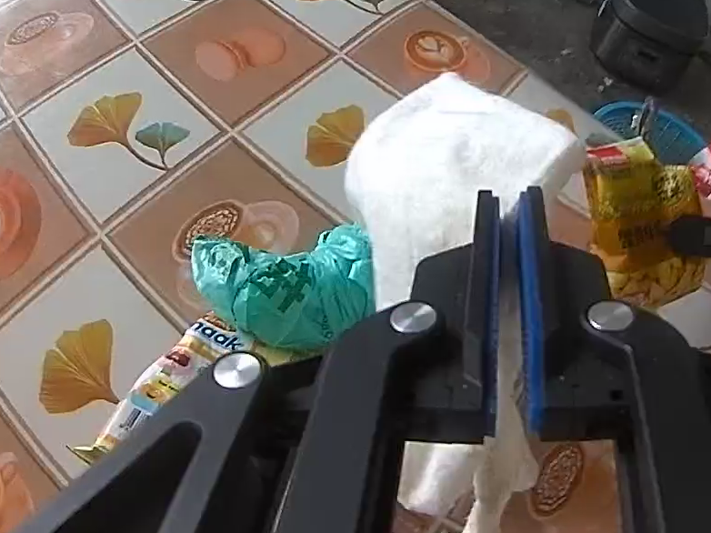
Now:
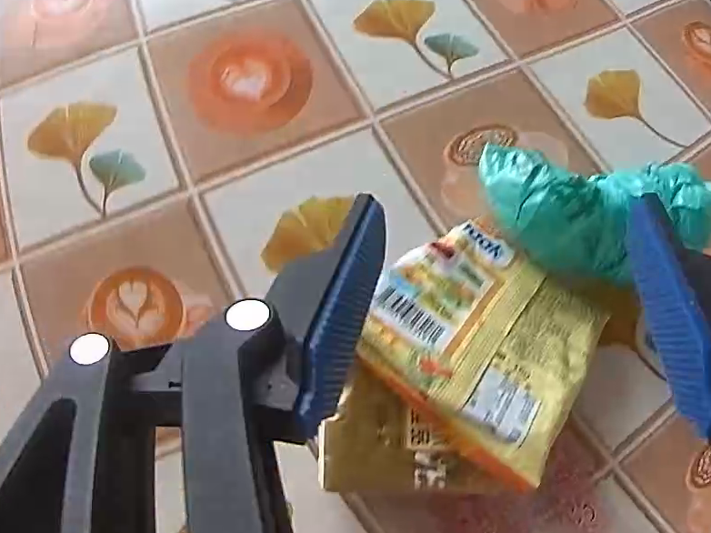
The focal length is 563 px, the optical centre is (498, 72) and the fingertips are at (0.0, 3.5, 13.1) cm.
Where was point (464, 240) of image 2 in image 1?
[198, 342]
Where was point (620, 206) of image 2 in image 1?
[337, 274]
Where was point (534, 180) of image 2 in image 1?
[235, 276]
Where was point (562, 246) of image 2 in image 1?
[292, 329]
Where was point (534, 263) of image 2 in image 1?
[274, 348]
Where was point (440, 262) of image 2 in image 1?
[177, 372]
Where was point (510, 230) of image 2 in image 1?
[236, 326]
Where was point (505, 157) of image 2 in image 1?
[209, 255]
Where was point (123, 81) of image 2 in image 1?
out of view
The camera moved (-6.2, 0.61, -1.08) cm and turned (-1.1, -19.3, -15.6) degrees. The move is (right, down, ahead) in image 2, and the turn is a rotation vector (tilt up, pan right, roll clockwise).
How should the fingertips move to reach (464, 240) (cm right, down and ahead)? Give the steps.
Match in image 1: (198, 342)
Lens distortion: too large to triangulate
Depth by eye ≈ 22.5 cm
Right of the camera ≈ -1.4 cm
Down from the camera ≈ 6.9 cm
From the fingertips = (right, down, depth) - fingertips = (-1.4, 6.9, 22.5) - (0.0, 3.5, 13.1) = (-1.4, 3.4, 9.4) cm
Between the fingers? no
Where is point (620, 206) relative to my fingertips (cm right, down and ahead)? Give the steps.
Match in image 1: (337, 274)
Lens distortion: too large to triangulate
Depth by eye ≈ 22.6 cm
Right of the camera ≈ 5.1 cm
Down from the camera ≈ 5.6 cm
From the fingertips = (right, down, depth) - fingertips = (5.1, 5.6, 22.6) - (0.0, 3.5, 13.1) = (5.1, 2.1, 9.5) cm
Between the fingers? no
